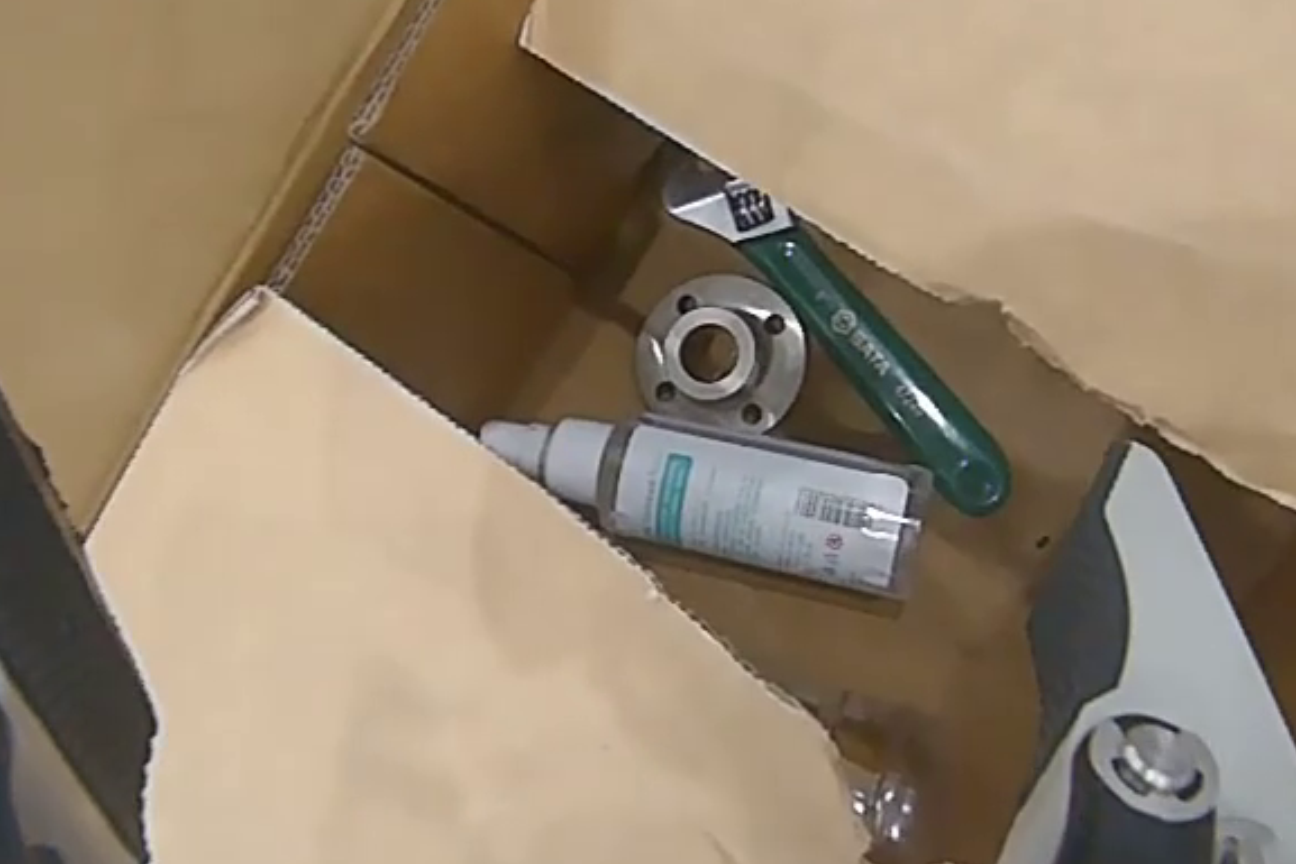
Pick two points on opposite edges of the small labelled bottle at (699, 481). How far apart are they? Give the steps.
True span ≈ 3.7 cm
Opposite edges: (684, 554), (710, 431)
Span in the image = sqrt((710 - 684)^2 + (554 - 431)^2) = 126 px
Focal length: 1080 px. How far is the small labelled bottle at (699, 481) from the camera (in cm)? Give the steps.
Distance from the camera = focal length * true span / span in the image = 1080 * 3.7 / 126 = 31.7 cm
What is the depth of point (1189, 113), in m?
0.187
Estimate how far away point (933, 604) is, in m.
0.320
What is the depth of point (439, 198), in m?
0.275
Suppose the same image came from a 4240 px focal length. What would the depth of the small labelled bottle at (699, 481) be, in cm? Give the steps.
Distance from the camera = focal length * true span / span in the image = 4240 * 3.7 / 126 = 124.5 cm
